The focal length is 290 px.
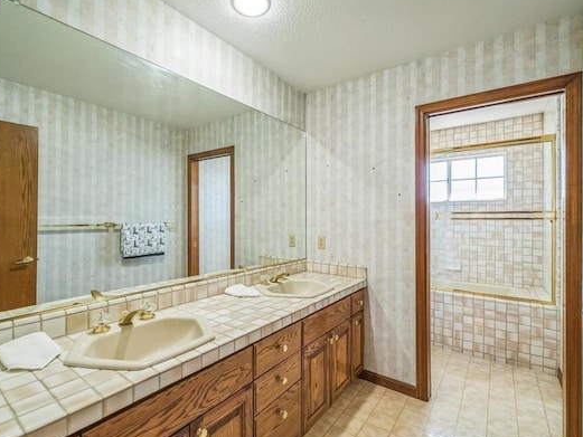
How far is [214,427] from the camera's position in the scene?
41.6 inches

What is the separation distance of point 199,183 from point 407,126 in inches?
59.8

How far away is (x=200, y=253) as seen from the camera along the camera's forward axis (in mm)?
1811

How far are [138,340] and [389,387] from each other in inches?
72.1

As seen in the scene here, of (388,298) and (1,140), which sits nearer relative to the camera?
(1,140)

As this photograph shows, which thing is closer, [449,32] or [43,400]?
[43,400]

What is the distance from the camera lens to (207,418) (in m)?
1.03

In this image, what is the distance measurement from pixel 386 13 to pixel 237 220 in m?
1.56

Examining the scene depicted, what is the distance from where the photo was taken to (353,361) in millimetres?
2109

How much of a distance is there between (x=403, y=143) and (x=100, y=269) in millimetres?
2054

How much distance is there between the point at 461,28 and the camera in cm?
176

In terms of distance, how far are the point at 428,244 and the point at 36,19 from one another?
2377mm

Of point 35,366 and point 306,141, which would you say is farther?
point 306,141

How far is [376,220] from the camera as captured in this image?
2.25 metres

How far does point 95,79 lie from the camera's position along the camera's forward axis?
1.35m

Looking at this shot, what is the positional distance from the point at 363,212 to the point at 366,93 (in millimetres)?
938

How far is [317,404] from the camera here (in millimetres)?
1712

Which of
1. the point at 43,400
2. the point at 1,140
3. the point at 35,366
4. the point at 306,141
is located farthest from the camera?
the point at 306,141

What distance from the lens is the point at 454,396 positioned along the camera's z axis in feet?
6.81

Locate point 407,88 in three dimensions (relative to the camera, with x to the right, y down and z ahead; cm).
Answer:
(84, -94, 213)

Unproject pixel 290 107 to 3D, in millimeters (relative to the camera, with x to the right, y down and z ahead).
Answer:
(-13, -931, 2466)

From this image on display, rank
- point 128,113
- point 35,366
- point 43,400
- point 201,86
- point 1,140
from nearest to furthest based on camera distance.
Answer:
point 43,400 → point 35,366 → point 1,140 → point 128,113 → point 201,86

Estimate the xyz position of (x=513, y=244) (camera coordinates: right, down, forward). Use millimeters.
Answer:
(2647, 311, 3495)
